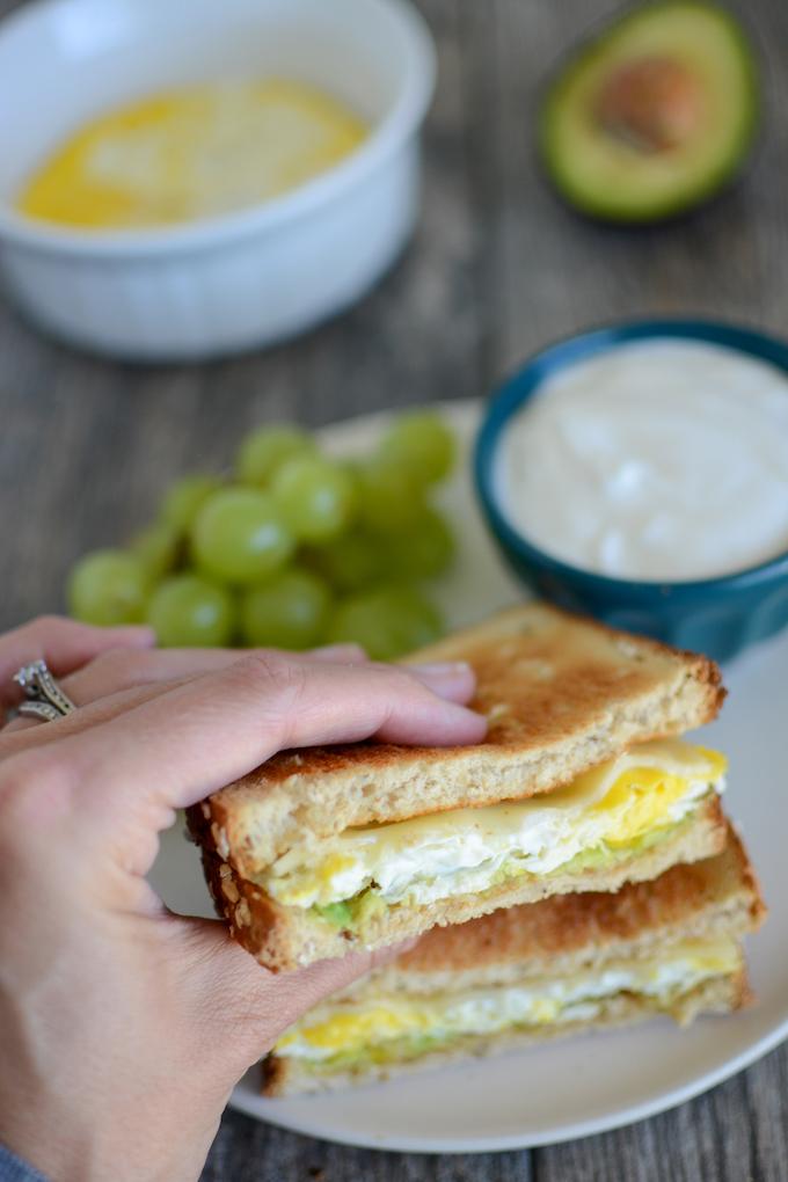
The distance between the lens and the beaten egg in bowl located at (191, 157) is 621 mm.
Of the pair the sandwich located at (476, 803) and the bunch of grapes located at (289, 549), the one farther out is the bunch of grapes.
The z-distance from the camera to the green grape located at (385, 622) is 472 mm.
